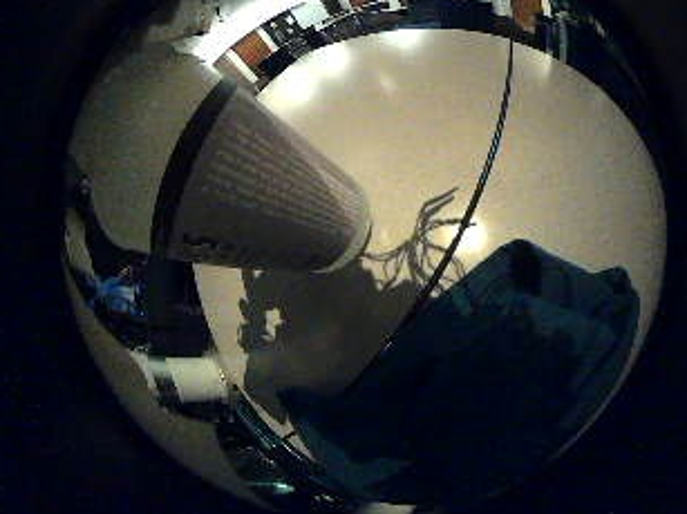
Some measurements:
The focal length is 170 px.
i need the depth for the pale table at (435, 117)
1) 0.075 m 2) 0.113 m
2)
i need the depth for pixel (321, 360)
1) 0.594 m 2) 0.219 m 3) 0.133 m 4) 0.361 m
3)
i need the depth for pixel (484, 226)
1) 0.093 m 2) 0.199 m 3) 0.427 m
1)
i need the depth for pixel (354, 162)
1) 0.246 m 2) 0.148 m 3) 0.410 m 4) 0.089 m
2)
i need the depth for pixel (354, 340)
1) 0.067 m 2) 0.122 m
2)
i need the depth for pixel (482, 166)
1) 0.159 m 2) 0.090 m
2)
